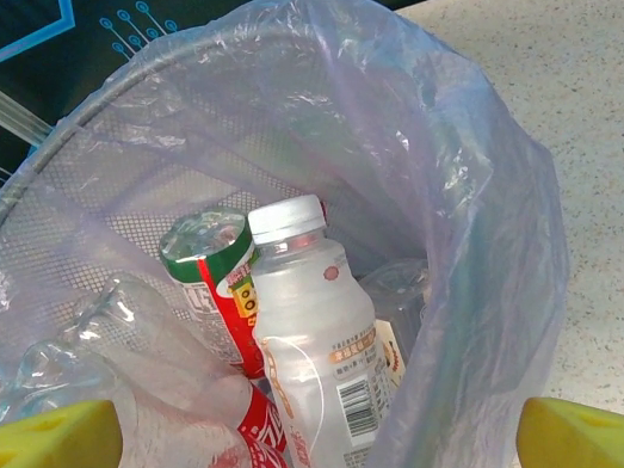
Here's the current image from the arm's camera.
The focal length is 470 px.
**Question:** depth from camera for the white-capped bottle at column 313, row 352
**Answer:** Around 0.23 m

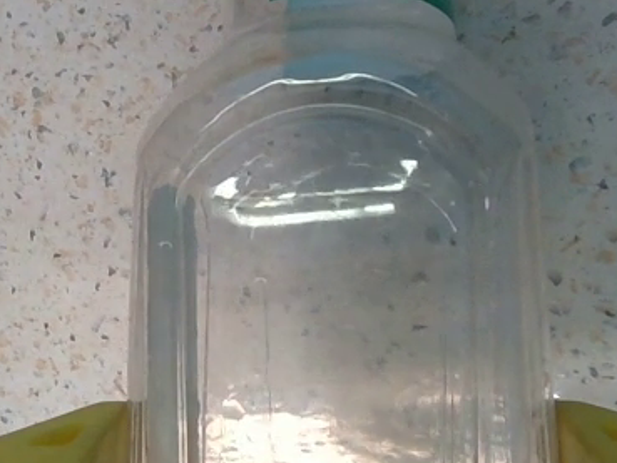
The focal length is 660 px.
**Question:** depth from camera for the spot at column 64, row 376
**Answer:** Around 0.18 m

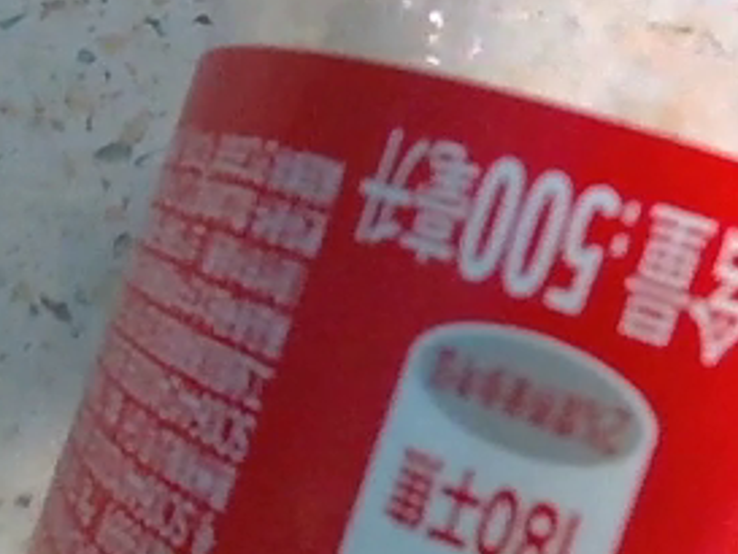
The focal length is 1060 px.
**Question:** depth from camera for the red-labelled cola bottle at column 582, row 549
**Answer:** Around 0.05 m

